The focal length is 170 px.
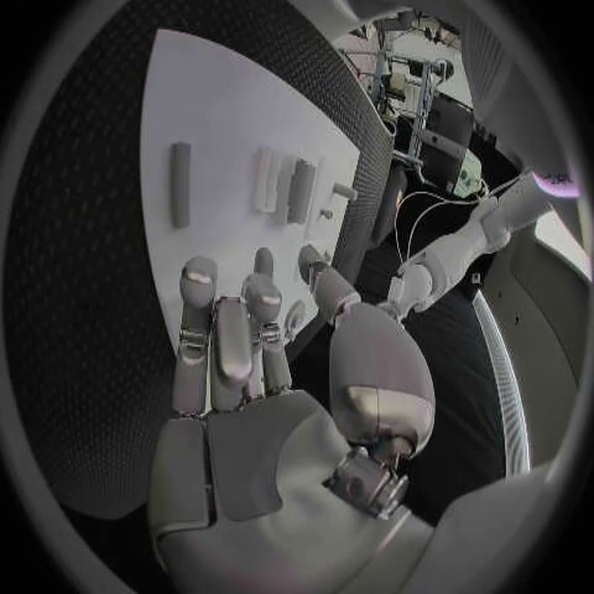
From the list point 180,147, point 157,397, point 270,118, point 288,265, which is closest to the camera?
point 180,147

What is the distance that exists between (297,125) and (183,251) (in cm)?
16.6

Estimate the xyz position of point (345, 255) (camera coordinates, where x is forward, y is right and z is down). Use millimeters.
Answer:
(508, 170, -104)

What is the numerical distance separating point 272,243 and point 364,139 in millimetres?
317

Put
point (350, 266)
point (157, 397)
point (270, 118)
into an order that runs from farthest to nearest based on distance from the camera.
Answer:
1. point (350, 266)
2. point (157, 397)
3. point (270, 118)

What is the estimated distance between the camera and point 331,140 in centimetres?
21.0

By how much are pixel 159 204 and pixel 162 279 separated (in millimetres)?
51

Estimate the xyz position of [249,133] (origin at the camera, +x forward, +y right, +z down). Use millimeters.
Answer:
(121, -39, -120)

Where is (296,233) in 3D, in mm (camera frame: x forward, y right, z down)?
(243, 6, -76)

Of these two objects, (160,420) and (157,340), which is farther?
(160,420)

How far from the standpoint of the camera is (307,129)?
0.551 feet

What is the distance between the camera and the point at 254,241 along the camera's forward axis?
18.6 cm

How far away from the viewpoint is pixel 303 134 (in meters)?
0.17

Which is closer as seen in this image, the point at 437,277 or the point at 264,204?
the point at 264,204

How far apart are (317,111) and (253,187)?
0.13m

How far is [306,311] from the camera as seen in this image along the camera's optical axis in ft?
1.36

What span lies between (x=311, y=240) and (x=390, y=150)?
0.53 metres

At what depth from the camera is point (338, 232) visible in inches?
14.79

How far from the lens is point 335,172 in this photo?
25.7 cm

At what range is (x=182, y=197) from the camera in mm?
94

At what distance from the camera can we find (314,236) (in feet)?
0.95

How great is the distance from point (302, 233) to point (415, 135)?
1.25m

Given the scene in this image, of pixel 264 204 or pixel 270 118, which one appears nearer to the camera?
pixel 270 118
